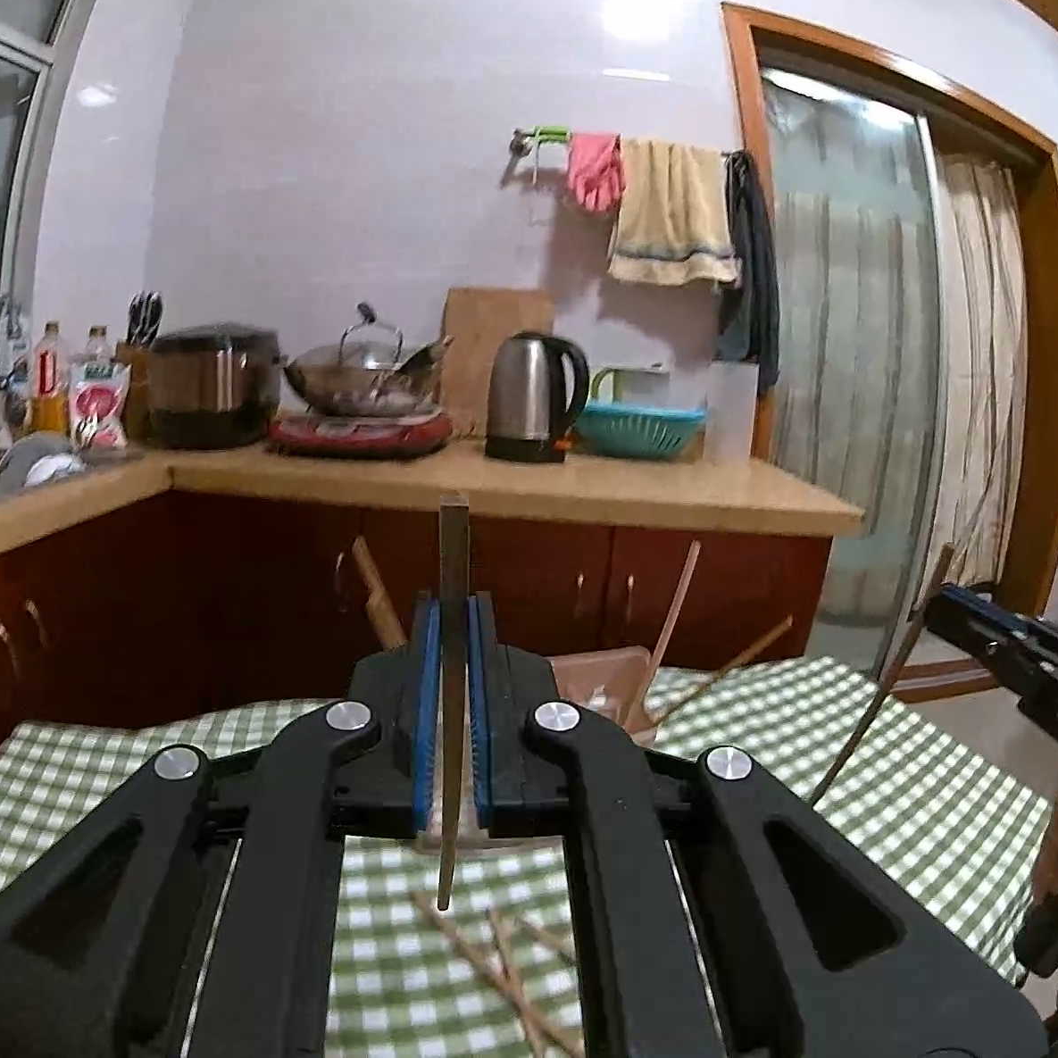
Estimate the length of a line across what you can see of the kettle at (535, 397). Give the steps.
Actual size ~ 17.8 cm
Opposite edges: (488, 391), (585, 404)
Size in pixels = sqrt((585 - 488)**2 + (404 - 391)**2) = 98 px
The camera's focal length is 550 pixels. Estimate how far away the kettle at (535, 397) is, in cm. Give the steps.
Depth = focal length * actual size / size in pixels = 550 * 17.8 / 98 = 99.9 cm
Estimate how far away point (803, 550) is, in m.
0.722
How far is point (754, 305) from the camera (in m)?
1.088
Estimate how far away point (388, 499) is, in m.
0.797
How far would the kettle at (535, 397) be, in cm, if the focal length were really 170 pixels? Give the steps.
Depth = focal length * actual size / size in pixels = 170 * 17.8 / 98 = 30.9 cm
